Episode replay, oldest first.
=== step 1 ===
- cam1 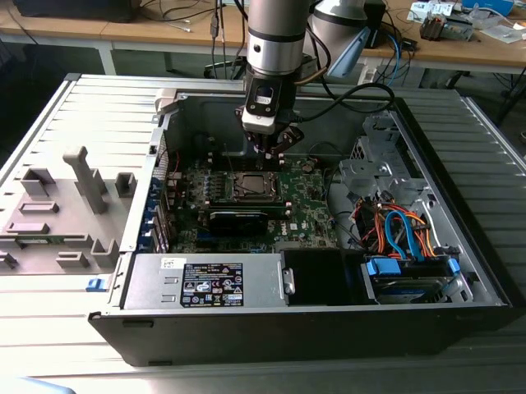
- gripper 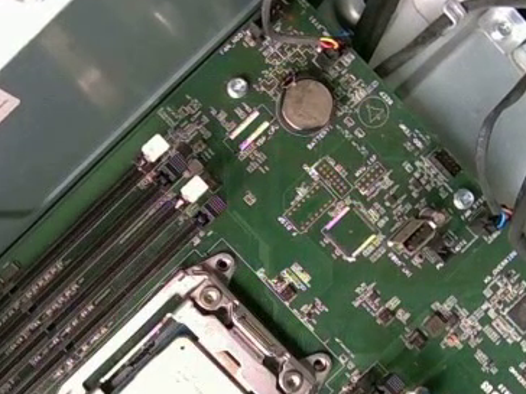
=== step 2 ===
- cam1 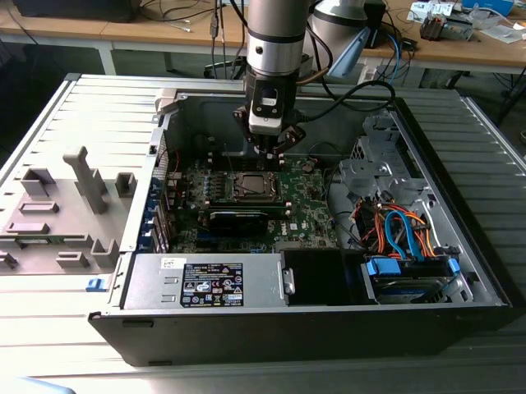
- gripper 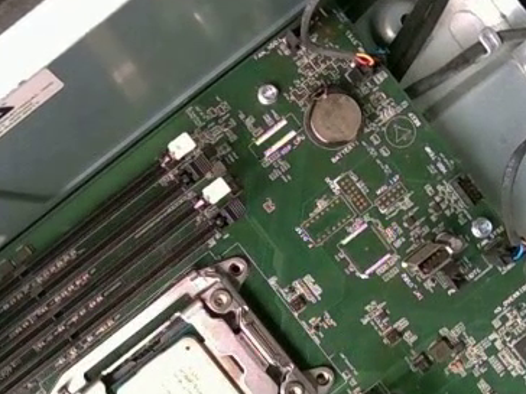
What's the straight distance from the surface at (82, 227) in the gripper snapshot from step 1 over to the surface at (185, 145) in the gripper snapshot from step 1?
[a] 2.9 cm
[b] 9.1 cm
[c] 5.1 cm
c
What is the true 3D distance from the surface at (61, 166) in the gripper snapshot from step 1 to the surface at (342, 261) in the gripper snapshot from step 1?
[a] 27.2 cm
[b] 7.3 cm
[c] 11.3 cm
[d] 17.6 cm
c
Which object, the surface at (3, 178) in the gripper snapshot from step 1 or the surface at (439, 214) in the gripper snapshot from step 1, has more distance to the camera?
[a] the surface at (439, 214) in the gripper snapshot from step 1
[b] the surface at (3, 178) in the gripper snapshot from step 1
a
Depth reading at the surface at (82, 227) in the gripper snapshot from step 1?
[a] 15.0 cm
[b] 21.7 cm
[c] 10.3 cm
b
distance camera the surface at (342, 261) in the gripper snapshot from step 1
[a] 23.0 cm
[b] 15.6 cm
a
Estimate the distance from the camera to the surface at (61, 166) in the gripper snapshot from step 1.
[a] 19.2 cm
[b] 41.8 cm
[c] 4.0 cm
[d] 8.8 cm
a
